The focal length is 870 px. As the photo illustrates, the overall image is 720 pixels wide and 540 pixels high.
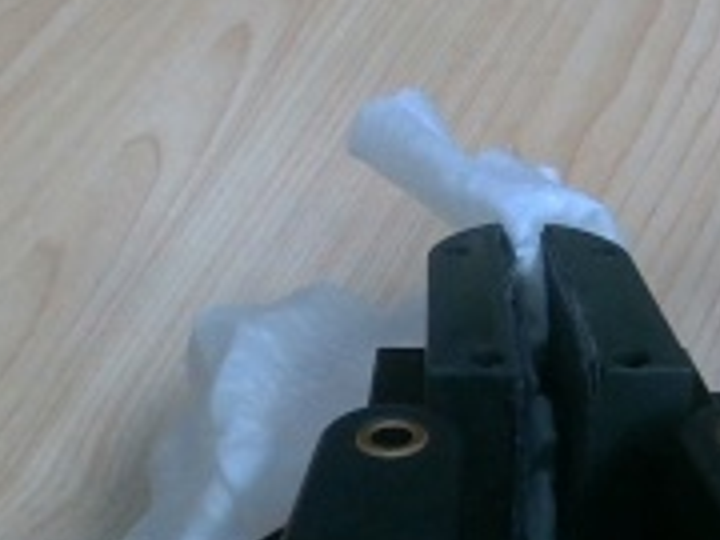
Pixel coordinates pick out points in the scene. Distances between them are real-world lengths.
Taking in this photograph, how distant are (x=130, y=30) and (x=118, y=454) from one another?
13.4 cm

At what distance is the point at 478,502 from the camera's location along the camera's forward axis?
0.080 metres

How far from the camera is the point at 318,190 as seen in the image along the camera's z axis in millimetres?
244

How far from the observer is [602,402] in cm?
7.6

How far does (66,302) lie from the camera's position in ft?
0.740

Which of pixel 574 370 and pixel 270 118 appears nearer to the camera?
pixel 574 370

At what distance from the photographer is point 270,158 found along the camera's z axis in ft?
0.817

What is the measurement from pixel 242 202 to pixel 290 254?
0.070 ft

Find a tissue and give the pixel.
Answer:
(474,186)

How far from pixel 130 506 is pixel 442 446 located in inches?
5.82

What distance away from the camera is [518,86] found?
0.265 m

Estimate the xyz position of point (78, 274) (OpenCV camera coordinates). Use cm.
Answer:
(-7.1, 0.1, 23.0)

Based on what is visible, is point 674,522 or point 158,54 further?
point 158,54

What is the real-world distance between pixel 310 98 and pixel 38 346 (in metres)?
0.103

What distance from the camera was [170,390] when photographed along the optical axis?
21.4 centimetres

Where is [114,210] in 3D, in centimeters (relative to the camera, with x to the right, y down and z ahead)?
(-6.5, -1.6, 23.9)

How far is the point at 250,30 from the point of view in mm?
273
